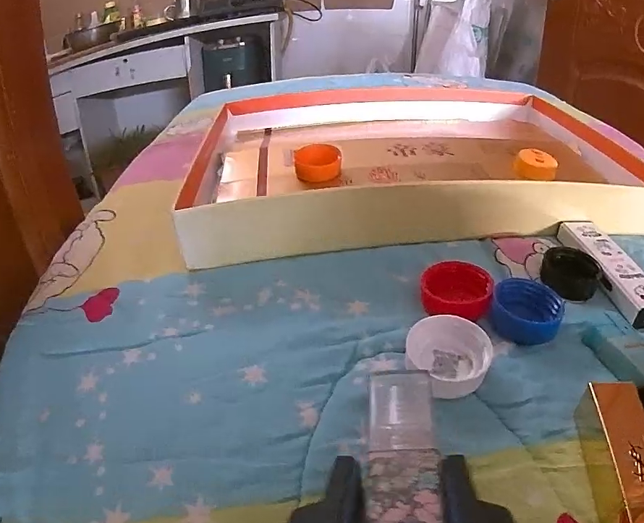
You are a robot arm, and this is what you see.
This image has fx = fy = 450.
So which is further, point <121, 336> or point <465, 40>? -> point <465, 40>
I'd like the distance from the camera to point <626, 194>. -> 0.209 m
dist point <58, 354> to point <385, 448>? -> 0.151 m
